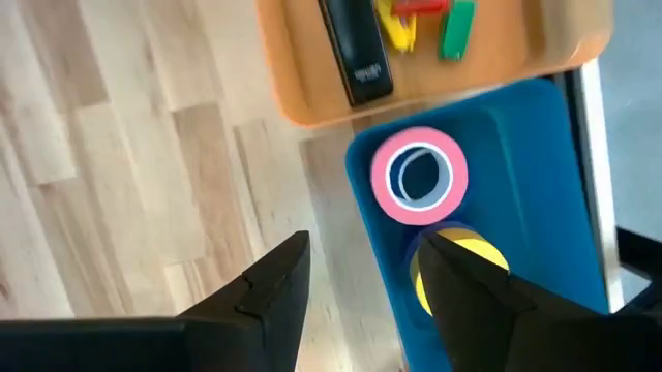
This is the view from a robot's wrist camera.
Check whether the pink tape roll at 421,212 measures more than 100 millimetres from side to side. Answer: no
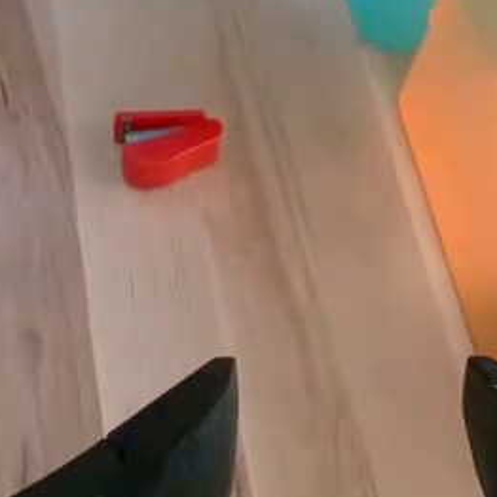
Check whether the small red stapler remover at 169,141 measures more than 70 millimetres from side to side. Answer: no
